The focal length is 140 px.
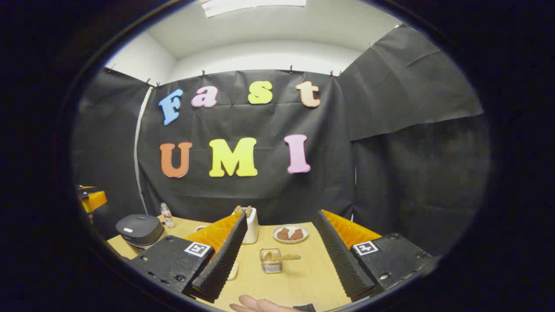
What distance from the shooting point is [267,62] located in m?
1.218

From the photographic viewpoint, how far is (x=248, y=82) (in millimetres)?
1131

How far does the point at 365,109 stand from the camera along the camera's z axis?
84.3 cm

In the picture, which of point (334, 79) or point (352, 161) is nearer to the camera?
point (352, 161)

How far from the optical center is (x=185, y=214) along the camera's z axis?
84.1cm

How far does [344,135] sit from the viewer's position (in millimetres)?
1042

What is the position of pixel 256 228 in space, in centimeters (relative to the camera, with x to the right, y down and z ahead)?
(-11.5, 43.8, 64.9)

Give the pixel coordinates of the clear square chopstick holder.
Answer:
(270,265)

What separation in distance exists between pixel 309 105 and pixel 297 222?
1.082m

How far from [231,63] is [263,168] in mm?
1328

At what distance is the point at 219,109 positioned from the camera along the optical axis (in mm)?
1035

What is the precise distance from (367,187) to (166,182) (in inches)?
59.82

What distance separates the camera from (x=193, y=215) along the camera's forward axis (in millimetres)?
858

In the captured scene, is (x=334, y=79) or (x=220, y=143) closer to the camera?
(x=220, y=143)

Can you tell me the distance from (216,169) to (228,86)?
2.746 feet

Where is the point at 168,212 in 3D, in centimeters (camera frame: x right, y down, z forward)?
(-66.2, 38.2, 58.6)

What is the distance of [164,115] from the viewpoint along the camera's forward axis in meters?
0.892

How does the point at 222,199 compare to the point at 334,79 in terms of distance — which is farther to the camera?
the point at 334,79
